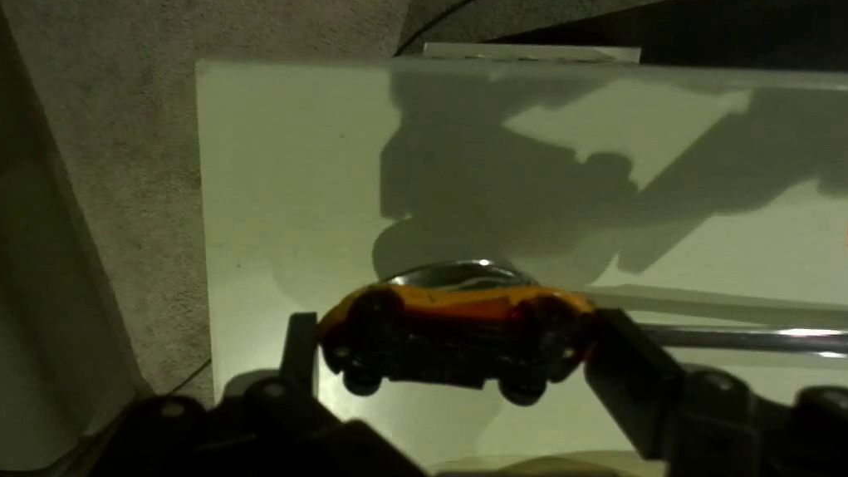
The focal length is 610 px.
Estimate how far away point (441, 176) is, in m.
0.183
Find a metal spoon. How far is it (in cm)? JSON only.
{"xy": [458, 275], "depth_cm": 18.8}
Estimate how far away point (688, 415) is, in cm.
10.1
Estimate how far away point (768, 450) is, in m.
0.113
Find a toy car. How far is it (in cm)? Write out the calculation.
Pixel: (403, 333)
Edges: (454, 384), (456, 290)
Size in the image = √((456 - 454)² + (384 - 290)²) = 94 px
True size ≈ 2.4 cm
Distance from the camera = focal length · true size / size in the image = 610 · 2.4 / 94 = 15.6 cm
